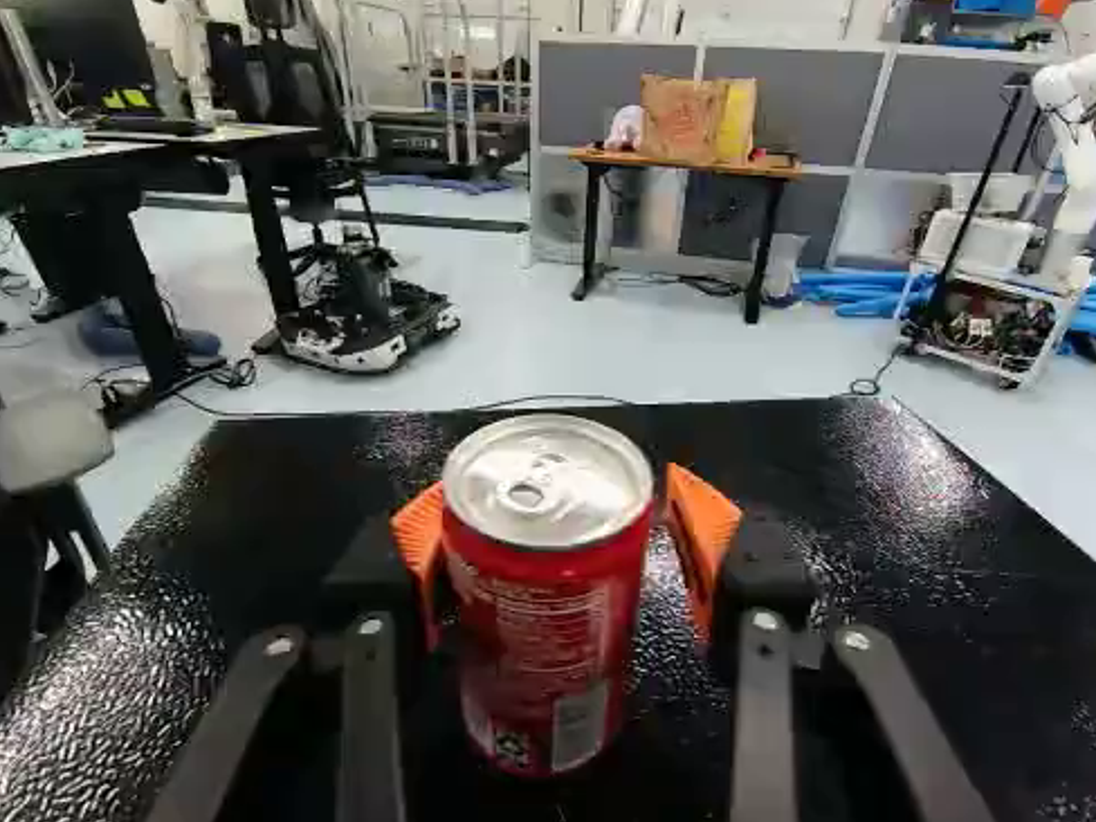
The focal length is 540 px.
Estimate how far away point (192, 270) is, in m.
2.949
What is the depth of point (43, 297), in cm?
238.7
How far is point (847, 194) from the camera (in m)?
2.773
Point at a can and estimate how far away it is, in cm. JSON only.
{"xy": [546, 490], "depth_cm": 13.6}
